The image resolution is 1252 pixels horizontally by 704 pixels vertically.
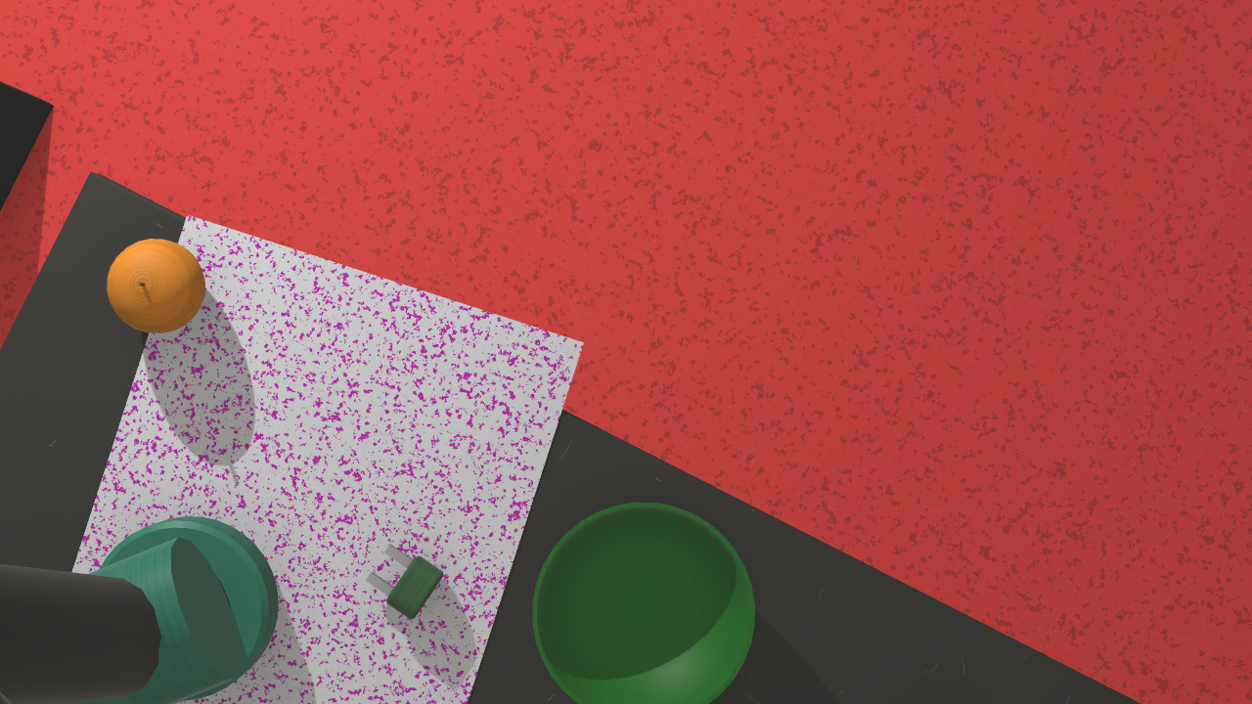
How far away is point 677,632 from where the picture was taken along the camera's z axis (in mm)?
1038

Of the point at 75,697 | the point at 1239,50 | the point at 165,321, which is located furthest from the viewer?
the point at 1239,50

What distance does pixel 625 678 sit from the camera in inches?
40.47

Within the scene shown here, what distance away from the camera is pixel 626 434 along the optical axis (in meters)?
1.728

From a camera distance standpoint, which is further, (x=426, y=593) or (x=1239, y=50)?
(x=1239, y=50)

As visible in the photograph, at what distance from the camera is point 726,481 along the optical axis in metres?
1.728

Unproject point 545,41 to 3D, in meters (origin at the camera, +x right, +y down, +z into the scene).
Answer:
(-0.089, -0.342, 1.727)

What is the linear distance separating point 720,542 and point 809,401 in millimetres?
745

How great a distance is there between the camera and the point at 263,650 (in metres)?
1.030

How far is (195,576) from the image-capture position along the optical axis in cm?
91.4

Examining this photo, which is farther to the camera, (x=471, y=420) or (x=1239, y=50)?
(x=1239, y=50)

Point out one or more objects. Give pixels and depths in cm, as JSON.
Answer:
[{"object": "charger", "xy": [409, 584], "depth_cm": 101.7}]

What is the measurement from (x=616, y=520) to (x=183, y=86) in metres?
0.948

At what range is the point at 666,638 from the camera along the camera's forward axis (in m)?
1.039

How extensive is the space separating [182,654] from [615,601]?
29.3 centimetres

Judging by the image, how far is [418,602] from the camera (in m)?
1.017

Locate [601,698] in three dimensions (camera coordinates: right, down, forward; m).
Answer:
(-0.016, 0.223, 1.008)

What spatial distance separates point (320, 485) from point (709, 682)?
0.287 m
